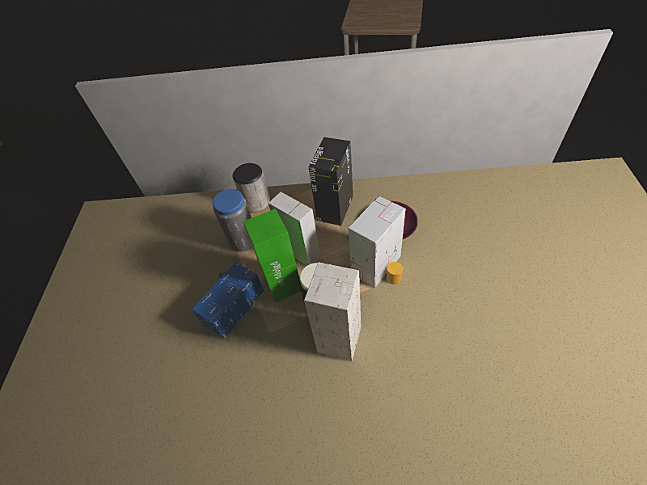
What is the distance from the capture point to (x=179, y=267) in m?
0.979

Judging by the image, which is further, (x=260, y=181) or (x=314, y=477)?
(x=260, y=181)

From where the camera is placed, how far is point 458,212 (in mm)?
1002

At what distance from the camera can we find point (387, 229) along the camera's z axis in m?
0.781

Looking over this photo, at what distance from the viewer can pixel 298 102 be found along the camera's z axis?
1222 millimetres

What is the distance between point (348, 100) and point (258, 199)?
1.452ft

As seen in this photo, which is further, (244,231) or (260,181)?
(260,181)

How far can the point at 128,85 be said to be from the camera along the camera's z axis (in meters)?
1.164

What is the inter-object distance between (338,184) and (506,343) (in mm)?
472

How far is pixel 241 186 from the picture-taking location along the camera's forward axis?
3.236 feet

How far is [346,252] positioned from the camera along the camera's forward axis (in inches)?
37.80

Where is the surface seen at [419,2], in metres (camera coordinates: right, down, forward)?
(0.561, -1.405, 2.389)

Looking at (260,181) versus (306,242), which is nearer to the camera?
(306,242)

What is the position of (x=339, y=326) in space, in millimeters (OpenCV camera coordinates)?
(27, 141, 686)

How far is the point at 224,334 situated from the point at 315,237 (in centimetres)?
28.0

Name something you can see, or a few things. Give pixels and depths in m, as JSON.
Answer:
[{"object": "box", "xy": [229, 300], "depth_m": 0.828}]

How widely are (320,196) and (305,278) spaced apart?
9.16 inches

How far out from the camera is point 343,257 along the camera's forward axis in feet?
3.126
